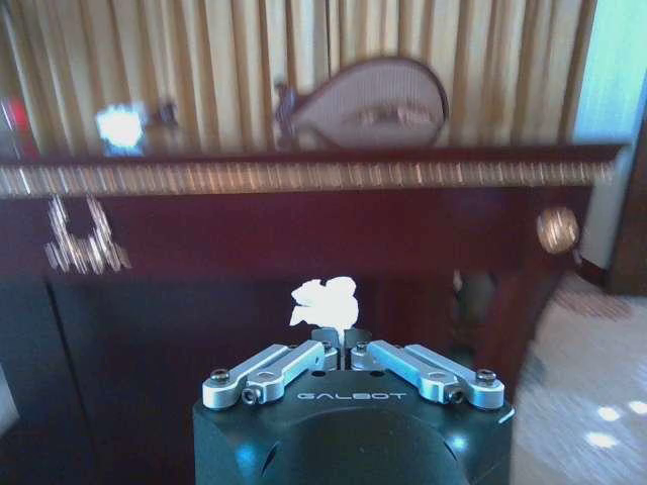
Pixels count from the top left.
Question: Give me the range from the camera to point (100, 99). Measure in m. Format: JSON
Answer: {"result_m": 2.43}

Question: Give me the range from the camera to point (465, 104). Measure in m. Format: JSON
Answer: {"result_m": 2.44}

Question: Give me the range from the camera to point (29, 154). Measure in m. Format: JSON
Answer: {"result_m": 0.42}

